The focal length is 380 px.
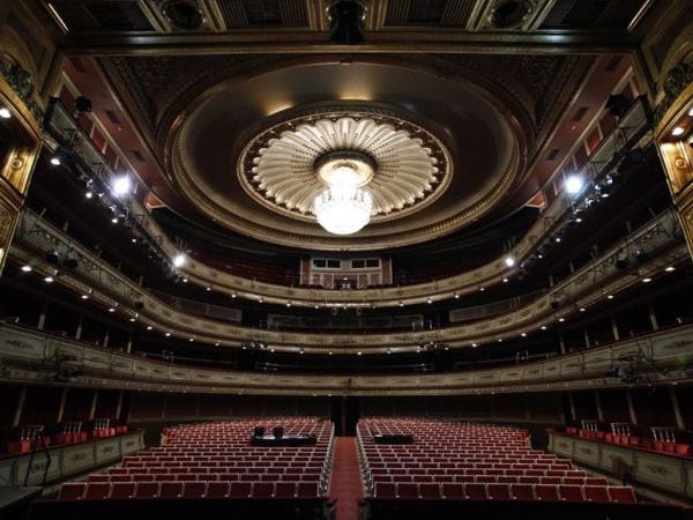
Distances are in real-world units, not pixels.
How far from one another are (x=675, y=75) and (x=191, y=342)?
1985cm

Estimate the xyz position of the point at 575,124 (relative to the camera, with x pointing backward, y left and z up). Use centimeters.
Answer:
(-1130, -677, 401)

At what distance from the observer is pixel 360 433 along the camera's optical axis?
45.5 ft

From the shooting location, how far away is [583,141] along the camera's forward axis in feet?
39.0

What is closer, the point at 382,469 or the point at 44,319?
the point at 382,469

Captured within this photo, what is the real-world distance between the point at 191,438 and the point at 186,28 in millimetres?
11131

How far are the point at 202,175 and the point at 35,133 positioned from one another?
28.0ft

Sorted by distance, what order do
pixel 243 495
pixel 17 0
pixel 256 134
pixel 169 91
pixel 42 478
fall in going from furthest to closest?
1. pixel 256 134
2. pixel 169 91
3. pixel 42 478
4. pixel 17 0
5. pixel 243 495

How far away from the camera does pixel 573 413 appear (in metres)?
14.7

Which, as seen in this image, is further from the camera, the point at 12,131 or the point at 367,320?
the point at 367,320

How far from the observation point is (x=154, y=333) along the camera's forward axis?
16593 mm

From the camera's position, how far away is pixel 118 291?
1231cm

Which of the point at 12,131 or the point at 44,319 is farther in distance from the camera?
the point at 44,319

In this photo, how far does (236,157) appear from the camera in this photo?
1393 cm

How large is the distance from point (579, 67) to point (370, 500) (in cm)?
1047

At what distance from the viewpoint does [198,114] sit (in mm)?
11934

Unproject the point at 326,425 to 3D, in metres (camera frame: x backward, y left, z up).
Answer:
(-16.13, 0.86, -7.04)

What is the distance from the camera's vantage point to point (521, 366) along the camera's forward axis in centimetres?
1539

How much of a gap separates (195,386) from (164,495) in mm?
12059

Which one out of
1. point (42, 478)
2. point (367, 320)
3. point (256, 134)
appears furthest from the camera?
point (367, 320)

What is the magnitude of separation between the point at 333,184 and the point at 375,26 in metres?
7.16

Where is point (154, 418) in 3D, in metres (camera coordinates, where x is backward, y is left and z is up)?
(-16.42, 8.35, -6.89)

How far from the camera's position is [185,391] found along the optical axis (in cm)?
1606
